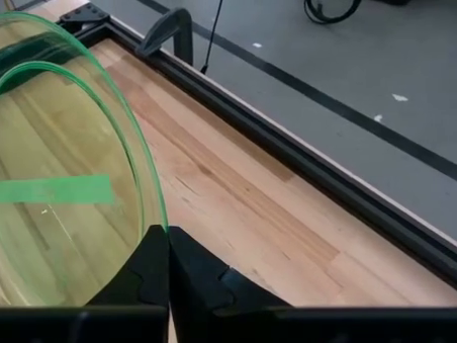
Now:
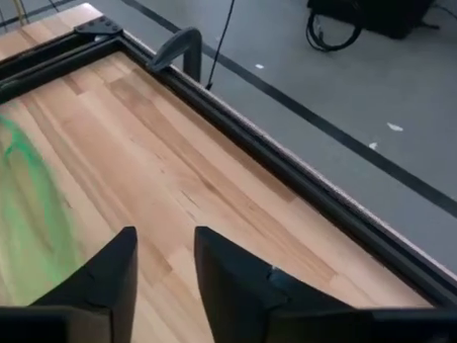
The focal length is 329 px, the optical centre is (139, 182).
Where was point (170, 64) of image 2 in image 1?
[160, 47]
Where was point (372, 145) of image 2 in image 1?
[377, 117]
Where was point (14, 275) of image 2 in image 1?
[11, 273]
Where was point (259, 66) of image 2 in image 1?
[257, 45]
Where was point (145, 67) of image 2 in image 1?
[134, 52]
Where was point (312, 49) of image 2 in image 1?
[312, 22]
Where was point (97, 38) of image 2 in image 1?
[84, 27]
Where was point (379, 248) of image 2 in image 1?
[382, 222]
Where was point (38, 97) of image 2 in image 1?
[27, 91]
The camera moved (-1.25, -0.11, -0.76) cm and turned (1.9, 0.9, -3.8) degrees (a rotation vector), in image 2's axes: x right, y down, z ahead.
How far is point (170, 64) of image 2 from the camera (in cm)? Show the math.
In image 1: (160, 47)
Lens distortion: small
Without the rotation = (160, 47) rotated by (-1.9, -0.9, 3.8) degrees = (163, 61)
Shift in x = 163 - 170 = -7 px, too small to triangulate
Estimated depth ~ 46.4 cm
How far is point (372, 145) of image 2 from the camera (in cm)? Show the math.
In image 1: (377, 117)
Lens distortion: small
Without the rotation = (377, 117) rotated by (-1.9, -0.9, 3.8) degrees = (371, 144)
Shift in x = 371 - 372 = -1 px, too small to triangulate
Estimated depth ~ 140.7 cm
